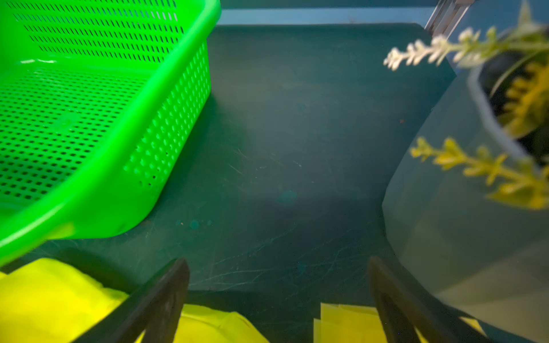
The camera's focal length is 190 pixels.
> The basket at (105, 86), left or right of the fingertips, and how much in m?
Centering the tool tip on the basket calls for a sideways translation of 0.241 m left.
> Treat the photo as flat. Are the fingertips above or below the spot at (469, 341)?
The fingertips appear above the spot at (469, 341) in the photo.
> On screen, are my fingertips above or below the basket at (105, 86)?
The fingertips appear below the basket at (105, 86) in the image.
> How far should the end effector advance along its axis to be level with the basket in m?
The forward offset of the basket from the gripper's fingertips along the gripper's axis is 0.227 m.
